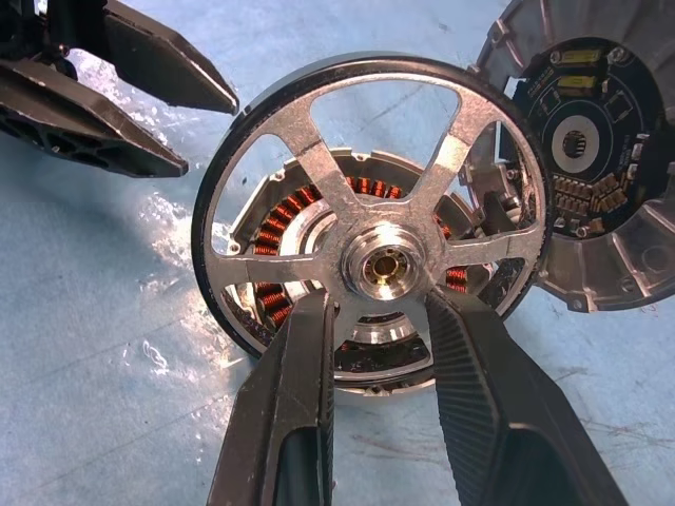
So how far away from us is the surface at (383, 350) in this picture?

12.6 centimetres

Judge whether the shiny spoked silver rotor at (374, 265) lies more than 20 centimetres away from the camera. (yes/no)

no

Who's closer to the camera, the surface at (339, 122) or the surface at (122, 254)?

the surface at (122, 254)

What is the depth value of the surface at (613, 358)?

16.8 centimetres

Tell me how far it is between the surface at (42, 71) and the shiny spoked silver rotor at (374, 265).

11.7 centimetres

